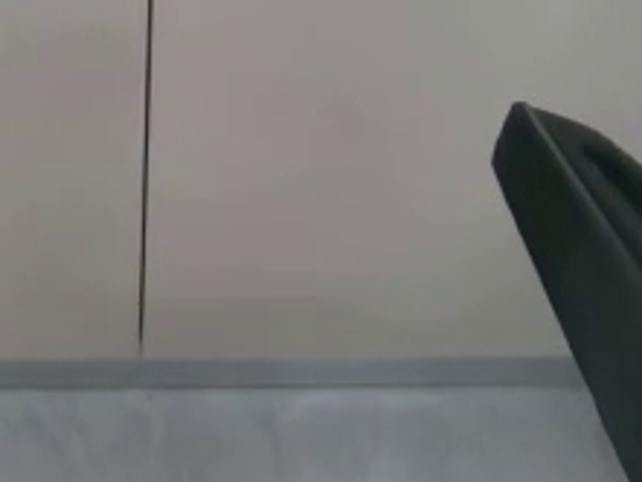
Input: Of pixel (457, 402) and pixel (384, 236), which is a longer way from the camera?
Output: pixel (457, 402)
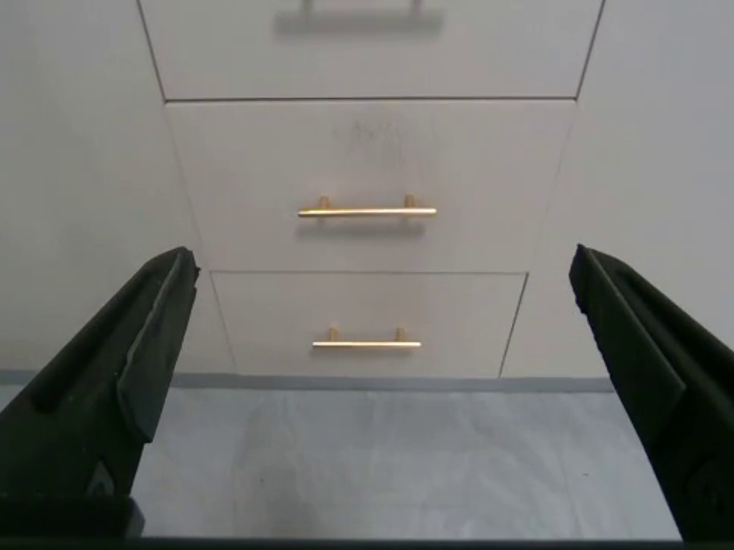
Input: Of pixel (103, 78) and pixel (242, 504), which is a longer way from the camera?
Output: pixel (242, 504)
